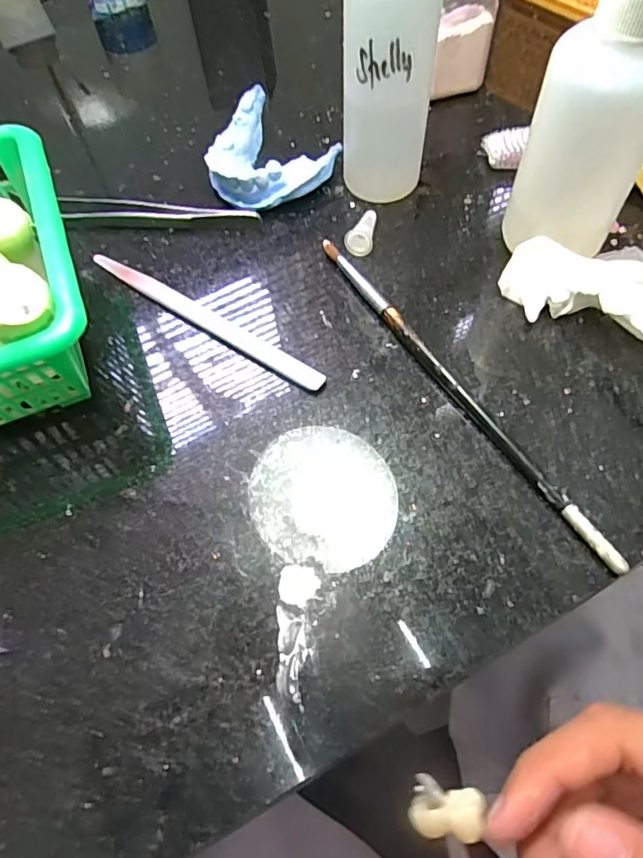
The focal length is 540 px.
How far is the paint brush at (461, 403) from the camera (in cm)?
22.8
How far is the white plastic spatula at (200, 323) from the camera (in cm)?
25.3
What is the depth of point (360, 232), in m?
0.264
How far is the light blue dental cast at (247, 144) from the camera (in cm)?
28.9
